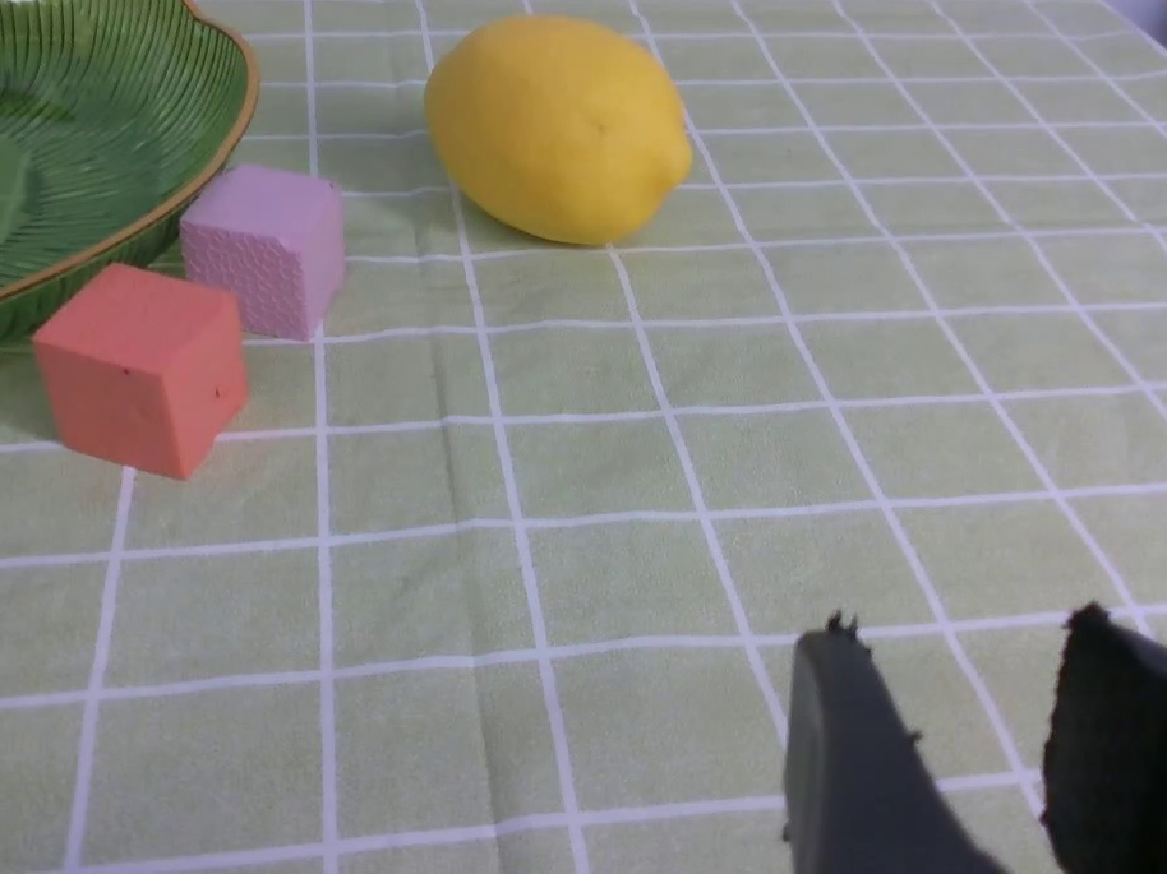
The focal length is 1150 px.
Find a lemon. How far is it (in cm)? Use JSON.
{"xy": [558, 126], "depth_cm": 34.6}
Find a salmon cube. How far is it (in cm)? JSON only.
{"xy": [139, 371], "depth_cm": 27.5}
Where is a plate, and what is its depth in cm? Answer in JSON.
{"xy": [52, 123], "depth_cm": 41.9}
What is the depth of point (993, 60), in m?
0.524
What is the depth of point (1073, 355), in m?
0.368
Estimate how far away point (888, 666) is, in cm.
27.4
